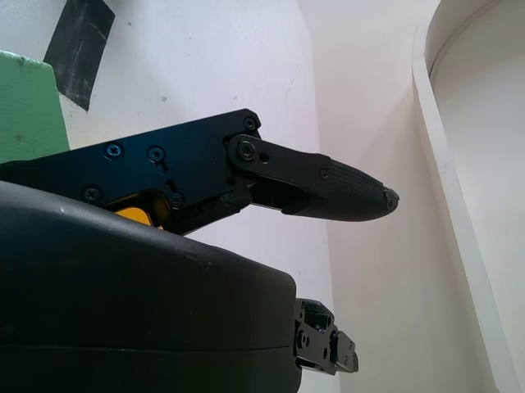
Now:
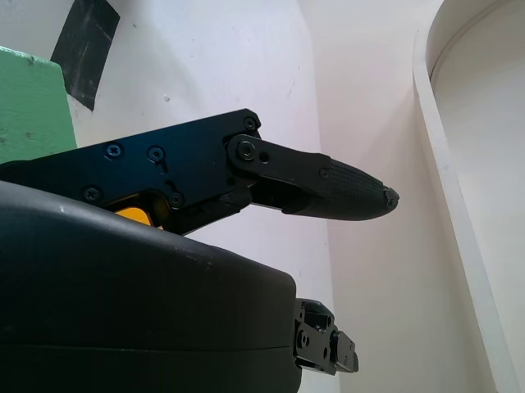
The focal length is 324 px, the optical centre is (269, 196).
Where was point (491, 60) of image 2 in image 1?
[491, 57]
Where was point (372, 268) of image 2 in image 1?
[371, 267]
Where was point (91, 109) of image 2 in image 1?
[86, 109]
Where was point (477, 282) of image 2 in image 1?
[477, 280]
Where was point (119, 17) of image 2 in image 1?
[114, 15]
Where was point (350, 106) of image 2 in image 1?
[349, 104]
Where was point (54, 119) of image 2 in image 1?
[46, 121]
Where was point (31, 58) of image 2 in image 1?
[21, 59]
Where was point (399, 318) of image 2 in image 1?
[399, 316]
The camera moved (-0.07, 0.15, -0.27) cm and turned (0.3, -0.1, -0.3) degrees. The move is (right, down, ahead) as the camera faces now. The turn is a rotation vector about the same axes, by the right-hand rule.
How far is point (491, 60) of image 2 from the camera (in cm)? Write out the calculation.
Same point in image 1: (491, 57)
Lens distortion: small
Without the rotation = (491, 57) rotated by (-0.3, 0.1, 0.3) degrees = (492, 60)
Disparity in x = 492 - 491 = 1 px, too small to triangulate
Depth by eye ~ 90.2 cm
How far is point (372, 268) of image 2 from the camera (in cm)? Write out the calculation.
Same point in image 1: (371, 267)
Lens distortion: small
Without the rotation = (371, 267) rotated by (-0.3, 0.1, 0.3) degrees = (371, 269)
Disparity in x = 371 - 372 = -1 px, too small to triangulate
Depth by eye ~ 80.3 cm
